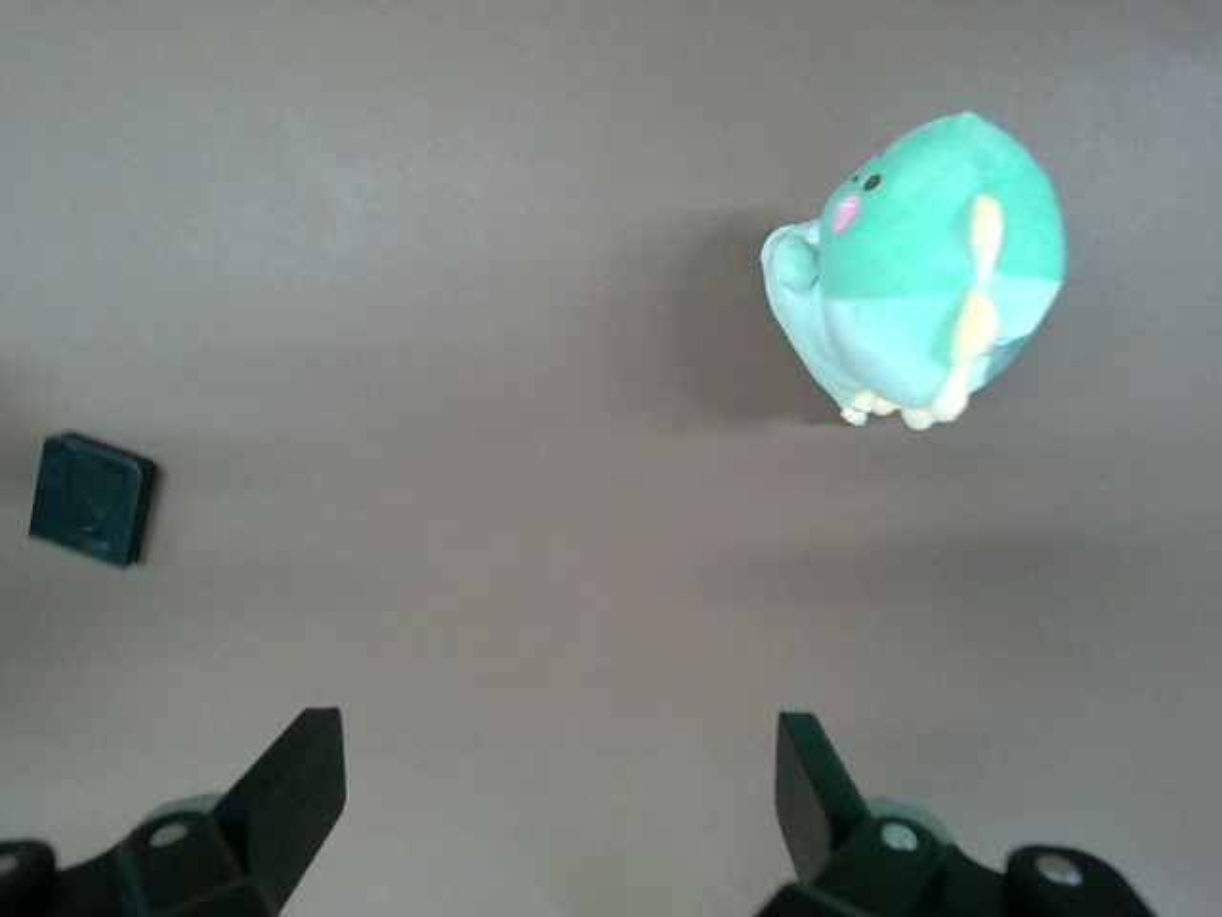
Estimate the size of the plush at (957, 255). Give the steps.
Real size ≈ 16.5 cm
Opposite edges: (807, 368), (1052, 185)
Size in pixels = √((1052 - 807)² + (368 - 185)²) = 306 px
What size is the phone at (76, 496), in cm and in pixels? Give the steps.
Real size ≈ 7.8 cm
Opposite edges: (36, 488), (147, 510)
Size in pixels = √((147 - 36)² + (510 - 488)²) = 113 px
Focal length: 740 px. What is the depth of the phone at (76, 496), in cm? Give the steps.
Depth = focal length · real size / size in pixels = 740 · 7.8 / 113 = 51.1 cm
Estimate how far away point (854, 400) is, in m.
0.45
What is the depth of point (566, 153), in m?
0.47
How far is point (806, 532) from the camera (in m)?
0.52
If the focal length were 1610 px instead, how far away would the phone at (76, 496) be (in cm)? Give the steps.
Depth = focal length · real size / size in pixels = 1610 · 7.8 / 113 = 111.1 cm
